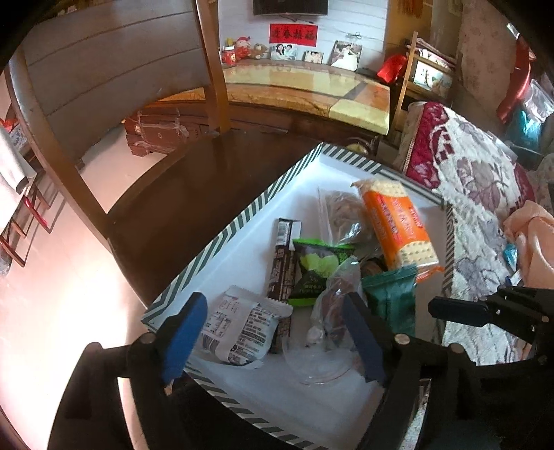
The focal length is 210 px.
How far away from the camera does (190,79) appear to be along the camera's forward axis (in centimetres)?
28.3

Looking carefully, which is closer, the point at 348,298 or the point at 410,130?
the point at 348,298

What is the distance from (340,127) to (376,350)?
0.59 m

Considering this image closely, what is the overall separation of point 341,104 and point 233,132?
33.7cm

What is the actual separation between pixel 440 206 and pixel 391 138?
4.267ft

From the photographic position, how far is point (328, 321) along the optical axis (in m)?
0.14

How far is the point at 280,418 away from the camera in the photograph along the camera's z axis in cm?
12.2

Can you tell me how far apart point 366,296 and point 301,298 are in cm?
5.3

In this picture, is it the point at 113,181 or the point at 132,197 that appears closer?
the point at 132,197

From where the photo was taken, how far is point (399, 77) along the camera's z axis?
95.2 centimetres

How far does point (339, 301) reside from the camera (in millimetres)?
142

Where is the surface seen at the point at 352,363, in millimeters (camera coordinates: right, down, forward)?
(65, 103, 146)

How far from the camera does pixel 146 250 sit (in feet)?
0.74

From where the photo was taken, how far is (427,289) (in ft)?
0.61

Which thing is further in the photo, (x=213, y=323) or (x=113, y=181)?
(x=113, y=181)

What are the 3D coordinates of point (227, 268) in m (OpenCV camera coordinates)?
(-0.047, 0.030, 0.207)

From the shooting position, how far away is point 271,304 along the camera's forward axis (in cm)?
16.6

